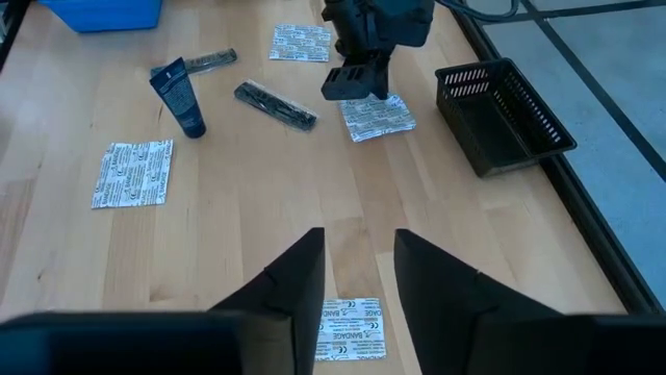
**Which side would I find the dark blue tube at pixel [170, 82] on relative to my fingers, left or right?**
Hmm, left.

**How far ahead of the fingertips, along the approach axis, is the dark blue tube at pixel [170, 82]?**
Estimated 28.6 cm.

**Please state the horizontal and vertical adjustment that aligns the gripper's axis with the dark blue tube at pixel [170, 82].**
You'd move 18.6 cm to the left and 3.2 cm up.

